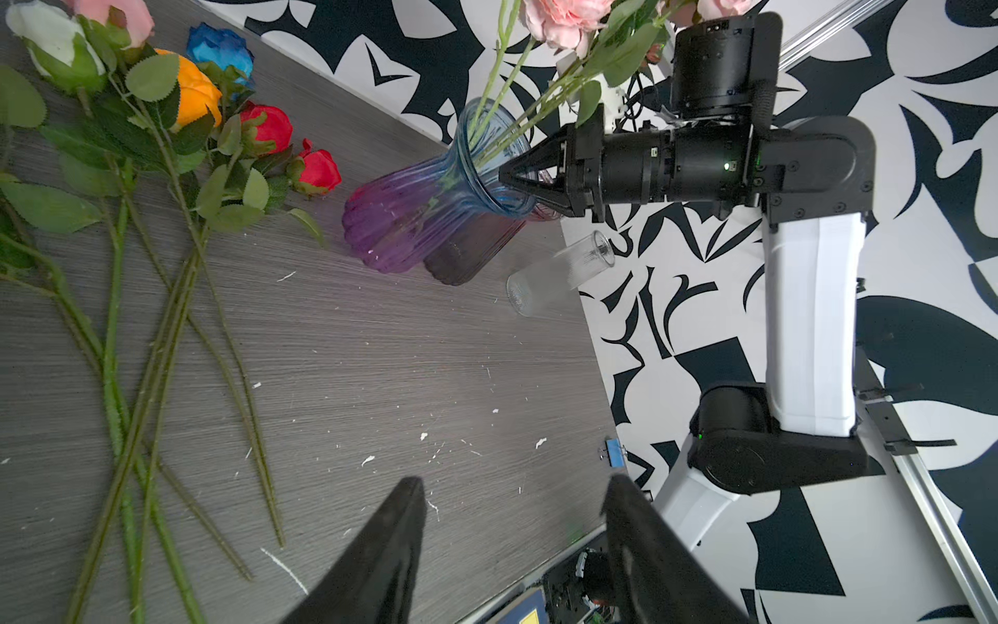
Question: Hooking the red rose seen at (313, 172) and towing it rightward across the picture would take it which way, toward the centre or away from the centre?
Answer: toward the centre

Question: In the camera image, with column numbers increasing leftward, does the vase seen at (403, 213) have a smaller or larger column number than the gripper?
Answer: larger

